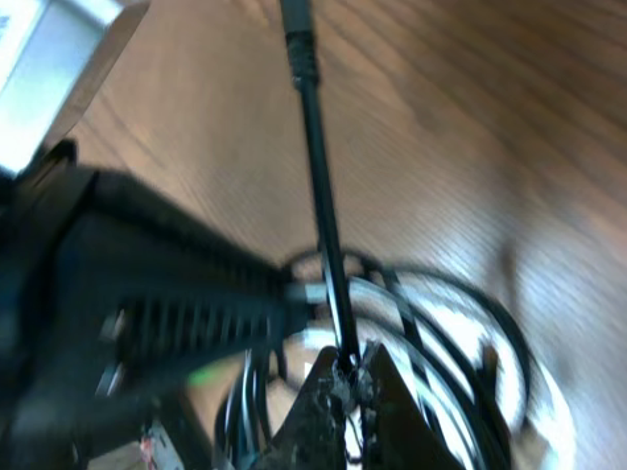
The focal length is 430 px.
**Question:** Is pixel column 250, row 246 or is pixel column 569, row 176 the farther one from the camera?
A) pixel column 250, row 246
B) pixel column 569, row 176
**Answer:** A

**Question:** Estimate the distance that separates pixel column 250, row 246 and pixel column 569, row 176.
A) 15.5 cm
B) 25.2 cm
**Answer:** B

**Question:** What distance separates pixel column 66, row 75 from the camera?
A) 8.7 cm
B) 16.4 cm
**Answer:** A

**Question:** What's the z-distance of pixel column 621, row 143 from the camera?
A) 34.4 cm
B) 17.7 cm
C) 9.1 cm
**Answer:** B

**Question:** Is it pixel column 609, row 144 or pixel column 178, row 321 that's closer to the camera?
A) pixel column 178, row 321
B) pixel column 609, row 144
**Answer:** A

